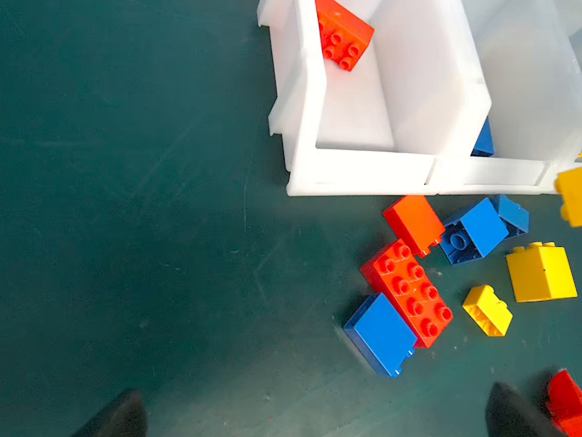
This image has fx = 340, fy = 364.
(1) In a mirror-image copy of this photo, is the yellow brick at (x=489, y=311) to the right or left of the blue lego at (x=377, y=328)?
Solution: Left
(2) Suppose each object is pasted where the other one was. Is the yellow brick at (x=489, y=311) now to the right or left of the blue lego at (x=377, y=328)?
Solution: Left
